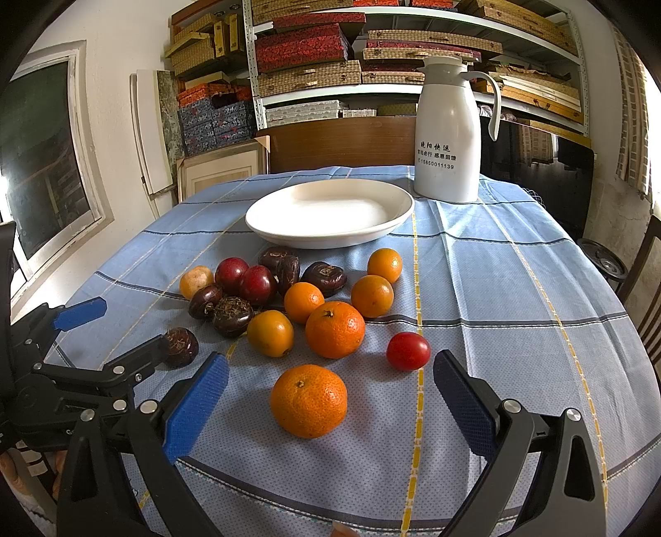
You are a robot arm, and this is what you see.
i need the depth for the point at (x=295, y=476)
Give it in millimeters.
About 118 millimeters.
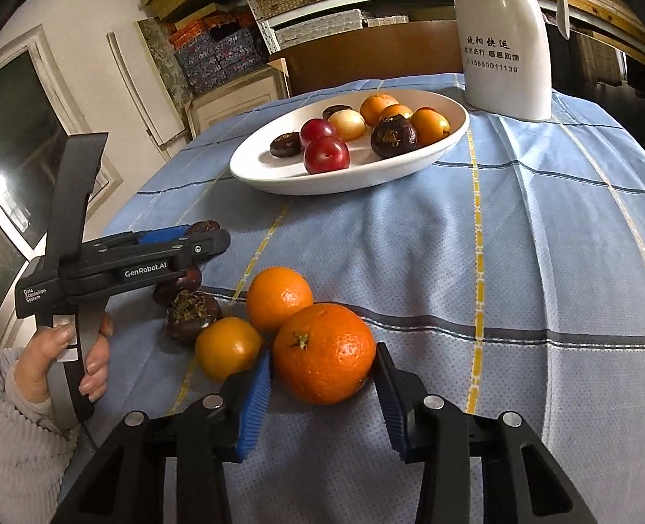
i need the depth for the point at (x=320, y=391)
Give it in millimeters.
About 97 millimeters.
